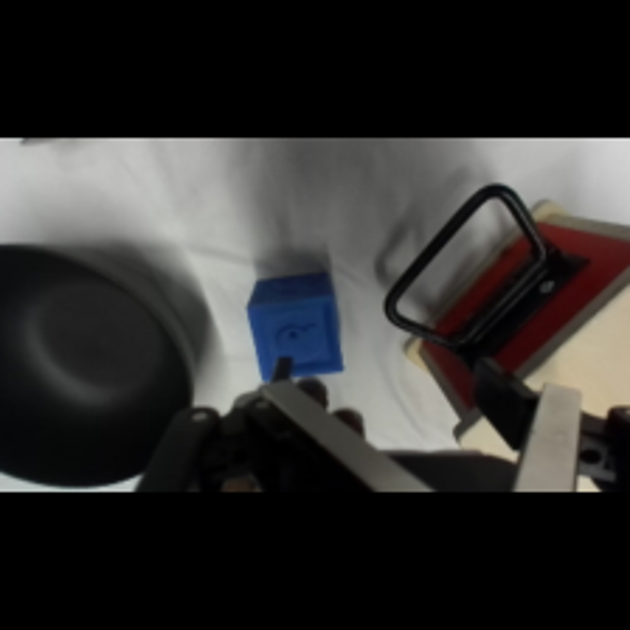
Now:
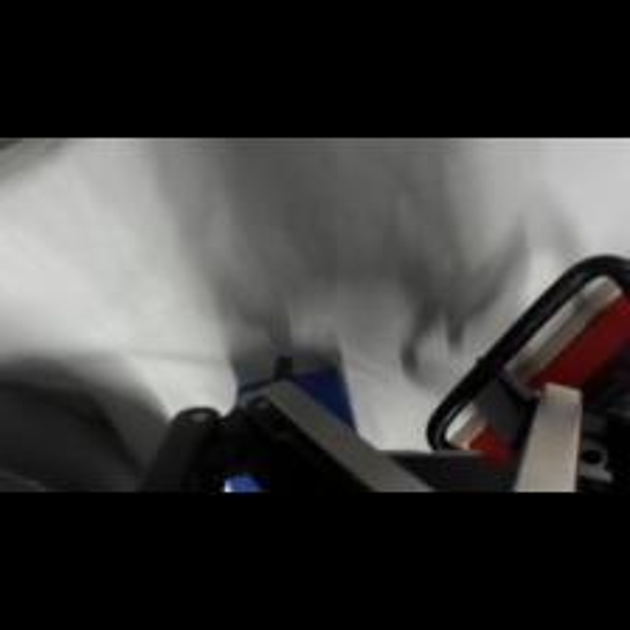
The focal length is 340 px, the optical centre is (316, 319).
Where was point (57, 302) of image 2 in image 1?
[142, 204]
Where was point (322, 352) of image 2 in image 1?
[317, 257]
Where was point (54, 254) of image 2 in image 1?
[145, 170]
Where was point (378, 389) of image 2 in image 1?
[356, 292]
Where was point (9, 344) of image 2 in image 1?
[106, 233]
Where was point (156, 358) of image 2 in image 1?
[202, 253]
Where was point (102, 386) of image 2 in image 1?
[163, 271]
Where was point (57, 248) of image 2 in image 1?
[148, 166]
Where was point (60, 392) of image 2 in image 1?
[134, 273]
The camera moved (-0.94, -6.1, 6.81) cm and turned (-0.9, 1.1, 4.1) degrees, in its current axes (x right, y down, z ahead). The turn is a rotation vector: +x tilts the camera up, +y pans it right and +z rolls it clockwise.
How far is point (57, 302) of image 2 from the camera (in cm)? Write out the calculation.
Same point in image 1: (142, 204)
Lens distortion: small
With the camera's turn undone = (142, 204) rotated by (0.9, -1.1, -4.1) degrees = (125, 210)
Parallax in y = 210 − 302 = -92 px
Pixels from centre = 210 − 319 = -109 px
Depth = (focal length × move down − pixels from centre × move ahead) / parallax = (340 × (-6.1) − (-109) × 6.81) / (-92) = (-2074 − (-742.29)) / (-92) = -1331.71 / (-92) = 14.5 cm
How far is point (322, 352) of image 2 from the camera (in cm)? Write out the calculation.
Same point in image 1: (317, 257)
Lens distortion: small
With the camera's turn undone = (317, 257) rotated by (0.9, -1.1, -4.1) degrees = (306, 252)
Parallax in y = 252 − 352 = -100 px
Pixels from centre = 252 − 319 = -67 px
Depth = (focal length × move down − pixels from centre × move ahead) / parallax = (340 × (-6.1) − (-67) × 6.81) / (-100) = (-2074 − (-456.27)) / (-100) = -1617.73 / (-100) = 16.2 cm
